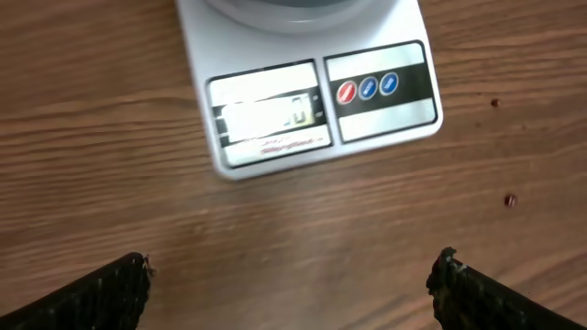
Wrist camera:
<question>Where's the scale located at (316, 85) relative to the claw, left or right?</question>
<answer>Right.</answer>
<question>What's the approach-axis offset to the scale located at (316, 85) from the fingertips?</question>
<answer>About 11.8 cm.</answer>
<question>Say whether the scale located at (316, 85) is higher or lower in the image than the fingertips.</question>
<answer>Higher.</answer>
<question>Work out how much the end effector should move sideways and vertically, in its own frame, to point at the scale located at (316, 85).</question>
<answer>1.4 cm right, then 3.5 cm up.</answer>
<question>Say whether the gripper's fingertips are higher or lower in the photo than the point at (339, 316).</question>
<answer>Higher.</answer>
